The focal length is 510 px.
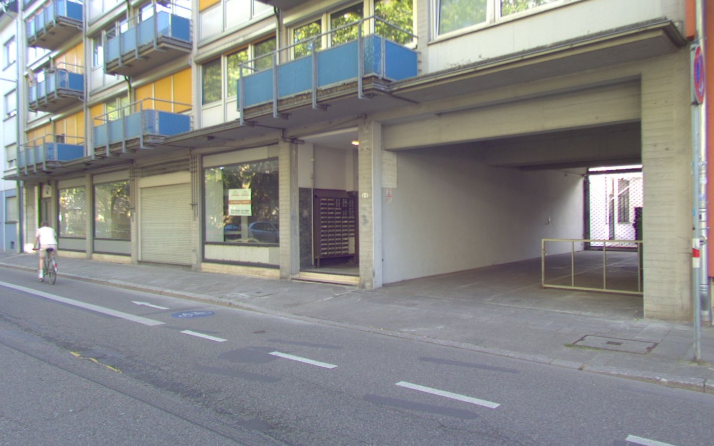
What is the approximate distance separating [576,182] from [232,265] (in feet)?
45.0

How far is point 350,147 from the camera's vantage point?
43.9 ft

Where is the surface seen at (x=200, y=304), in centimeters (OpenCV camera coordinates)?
(-316, 159, 1011)

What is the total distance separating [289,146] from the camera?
1199 cm

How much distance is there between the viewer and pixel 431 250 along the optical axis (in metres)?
12.1

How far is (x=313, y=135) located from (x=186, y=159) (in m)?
5.10

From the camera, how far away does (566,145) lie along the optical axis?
12.8m

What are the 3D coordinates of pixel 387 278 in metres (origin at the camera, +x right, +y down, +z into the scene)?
(0.64, 1.15, 10.76)

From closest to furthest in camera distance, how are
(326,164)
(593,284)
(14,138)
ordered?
(593,284)
(326,164)
(14,138)

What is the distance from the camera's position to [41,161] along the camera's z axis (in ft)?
64.2

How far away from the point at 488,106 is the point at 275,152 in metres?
5.47

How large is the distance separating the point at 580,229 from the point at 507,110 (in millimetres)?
13043

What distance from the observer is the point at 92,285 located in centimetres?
1341

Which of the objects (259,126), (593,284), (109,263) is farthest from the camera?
(109,263)

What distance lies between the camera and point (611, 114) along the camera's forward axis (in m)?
7.91

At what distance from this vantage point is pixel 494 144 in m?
14.1

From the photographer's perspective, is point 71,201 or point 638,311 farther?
point 71,201

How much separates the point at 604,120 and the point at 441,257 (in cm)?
542

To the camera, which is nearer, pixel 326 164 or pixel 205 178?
pixel 326 164

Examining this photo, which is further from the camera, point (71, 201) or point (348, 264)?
point (71, 201)

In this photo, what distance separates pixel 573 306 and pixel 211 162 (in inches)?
403

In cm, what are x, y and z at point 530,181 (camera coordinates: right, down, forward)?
(566, -130, 1659)

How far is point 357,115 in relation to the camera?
413 inches
